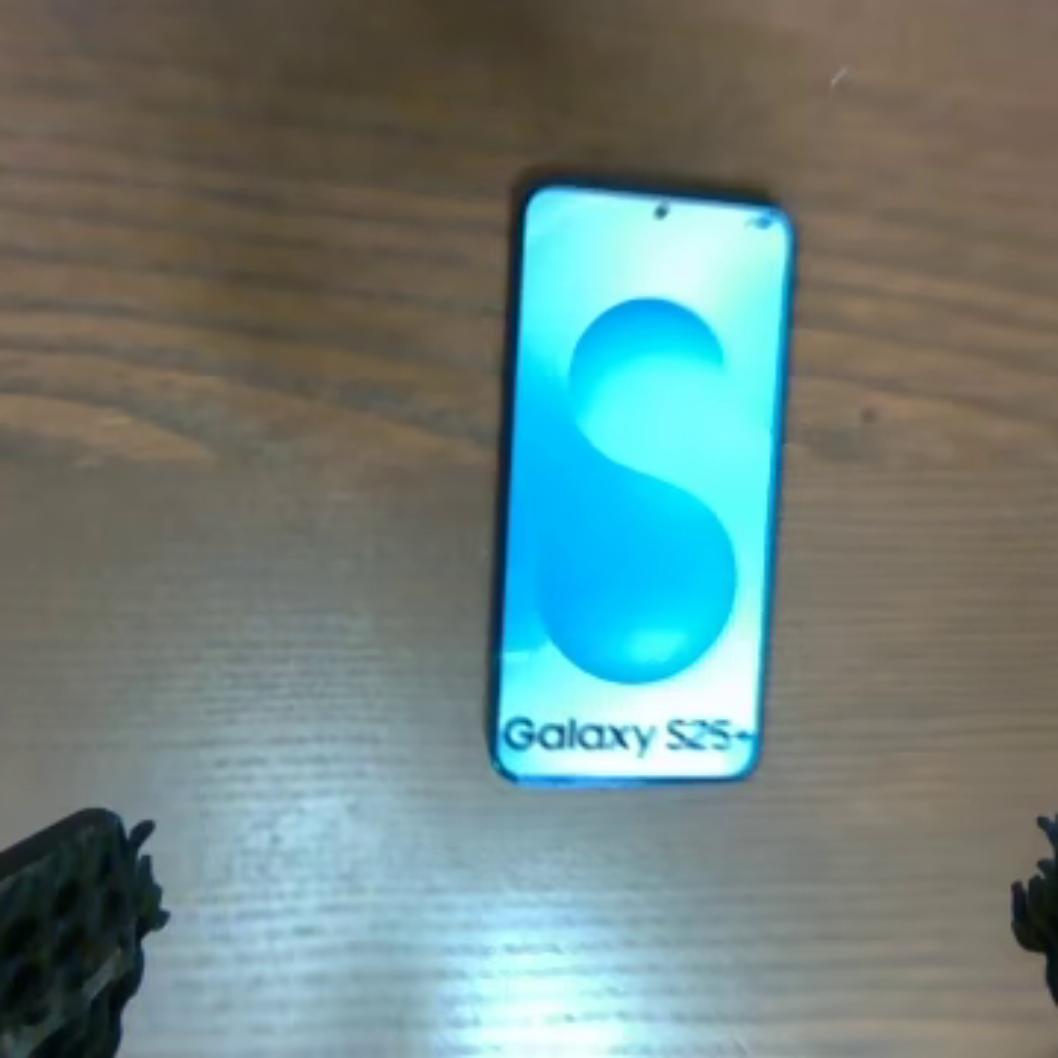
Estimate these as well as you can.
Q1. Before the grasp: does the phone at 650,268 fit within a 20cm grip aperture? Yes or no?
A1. Yes.

